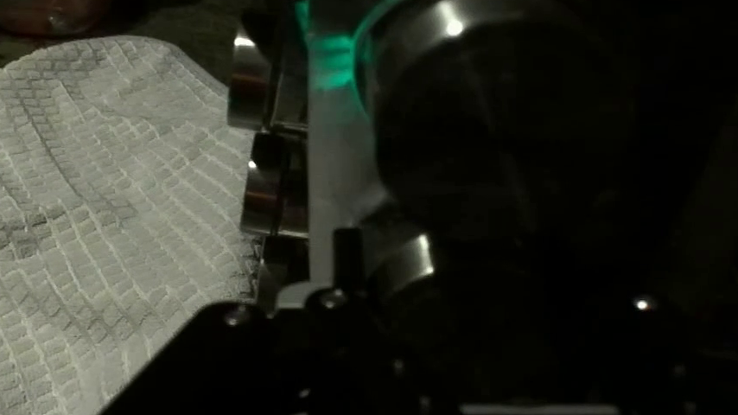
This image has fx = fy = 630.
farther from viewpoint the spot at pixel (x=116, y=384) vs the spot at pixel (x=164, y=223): spot at pixel (x=164, y=223)
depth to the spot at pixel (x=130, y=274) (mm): 369
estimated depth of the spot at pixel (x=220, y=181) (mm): 432
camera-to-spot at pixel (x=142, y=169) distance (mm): 466
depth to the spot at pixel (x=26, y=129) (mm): 489
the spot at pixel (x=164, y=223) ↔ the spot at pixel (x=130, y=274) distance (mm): 56
